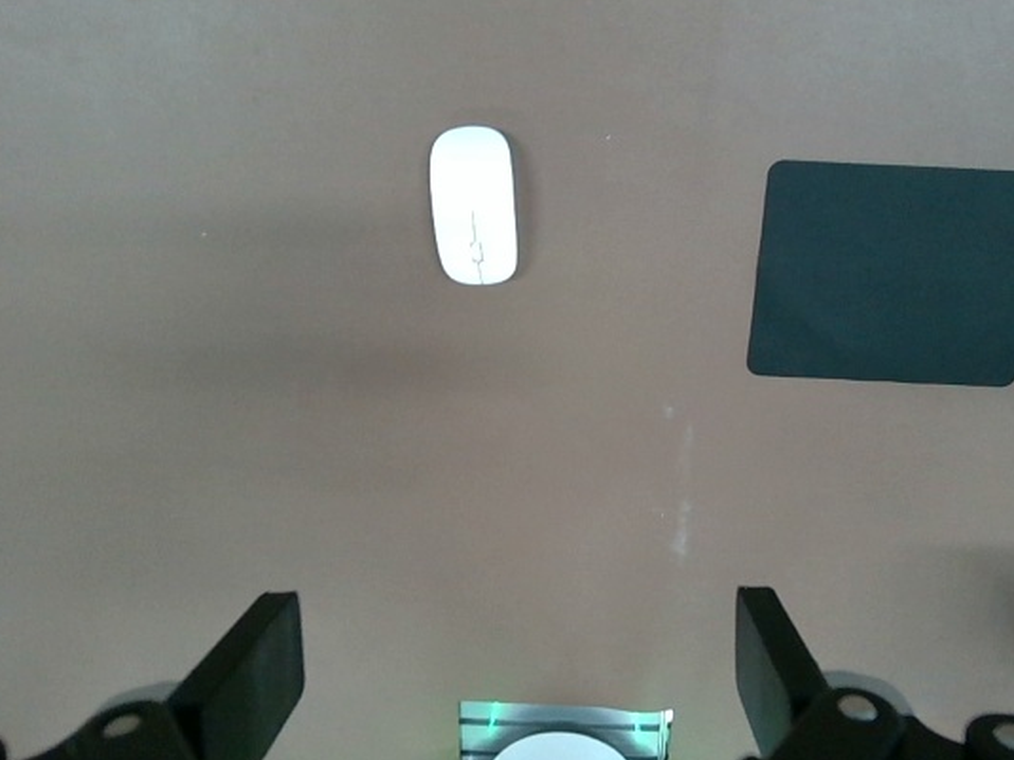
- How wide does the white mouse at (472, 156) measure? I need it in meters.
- About 0.058 m.
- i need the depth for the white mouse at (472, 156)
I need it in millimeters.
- About 508 mm.
